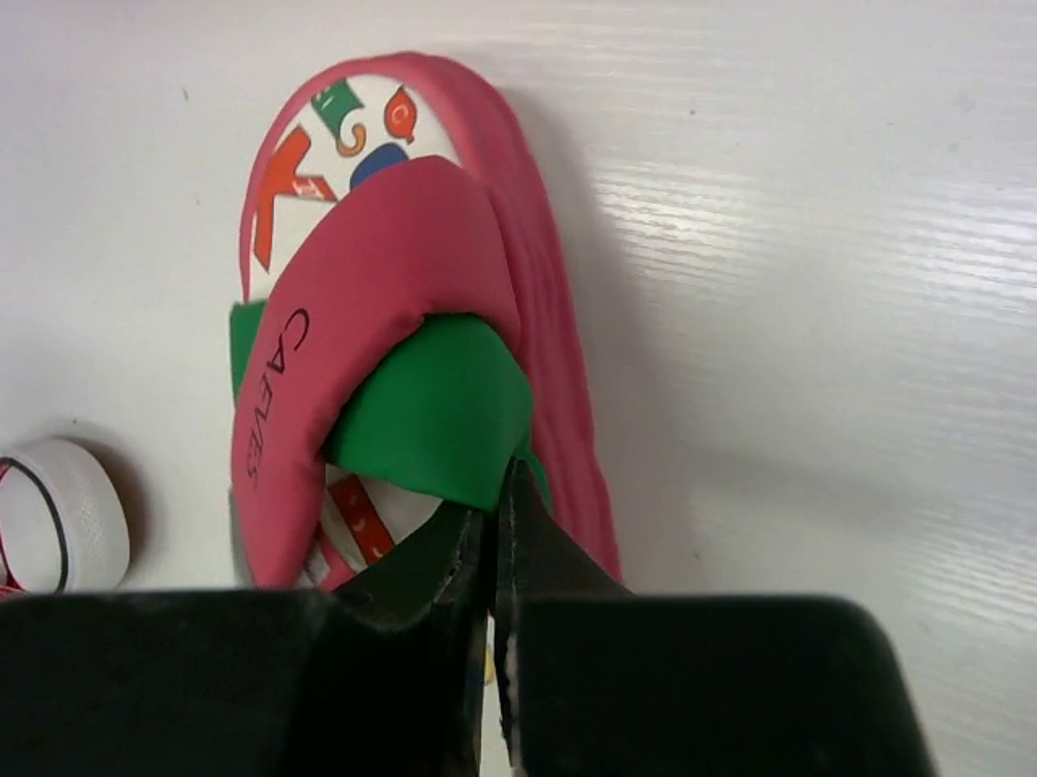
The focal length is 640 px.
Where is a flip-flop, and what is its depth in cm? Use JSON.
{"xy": [438, 235], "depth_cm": 15.2}
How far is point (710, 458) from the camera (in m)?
0.21
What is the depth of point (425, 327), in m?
0.14
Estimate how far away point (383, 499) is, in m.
0.16
